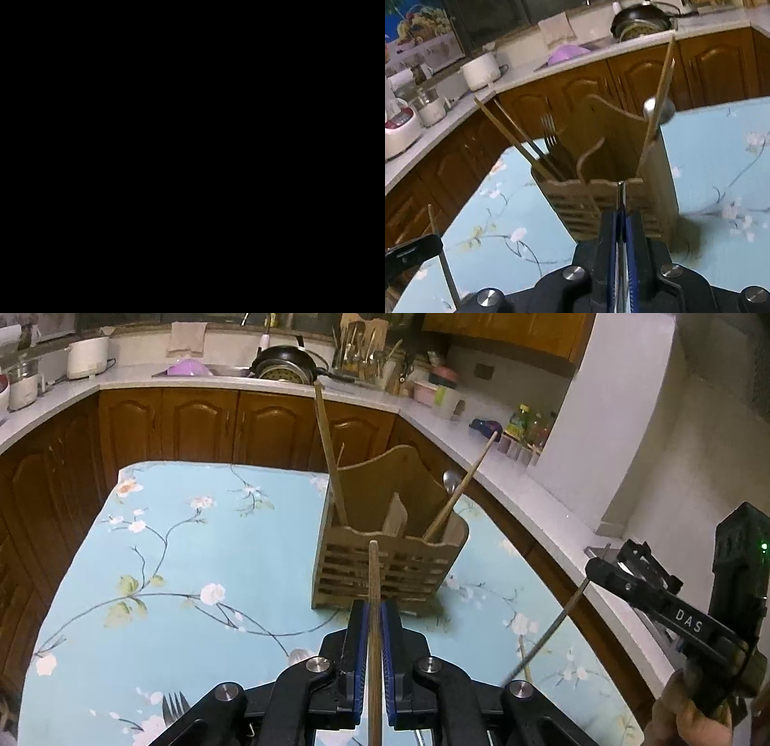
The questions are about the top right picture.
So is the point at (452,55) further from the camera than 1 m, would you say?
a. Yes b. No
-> a
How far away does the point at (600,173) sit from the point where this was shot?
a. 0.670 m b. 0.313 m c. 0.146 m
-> b
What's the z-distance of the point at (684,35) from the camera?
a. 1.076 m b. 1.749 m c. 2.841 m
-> a
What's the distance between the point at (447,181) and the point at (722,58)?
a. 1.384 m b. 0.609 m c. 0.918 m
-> a
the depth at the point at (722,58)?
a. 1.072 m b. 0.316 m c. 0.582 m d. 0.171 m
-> a
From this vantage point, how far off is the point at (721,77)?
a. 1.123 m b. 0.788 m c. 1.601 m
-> a
